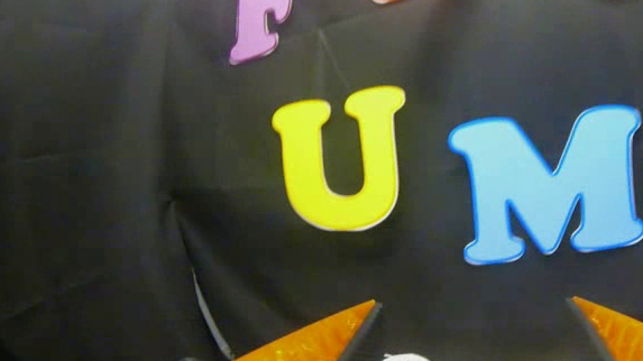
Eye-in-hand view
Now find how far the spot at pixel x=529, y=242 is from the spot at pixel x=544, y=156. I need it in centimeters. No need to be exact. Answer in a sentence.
The vector from the spot at pixel x=544, y=156 to the spot at pixel x=529, y=242 has a length of 18 cm.
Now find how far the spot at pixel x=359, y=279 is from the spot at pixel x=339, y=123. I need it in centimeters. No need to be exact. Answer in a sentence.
The vector from the spot at pixel x=339, y=123 to the spot at pixel x=359, y=279 has a length of 38 cm.
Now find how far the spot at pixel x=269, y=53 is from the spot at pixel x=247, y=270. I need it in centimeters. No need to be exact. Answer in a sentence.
The vector from the spot at pixel x=247, y=270 to the spot at pixel x=269, y=53 has a length of 64 cm.
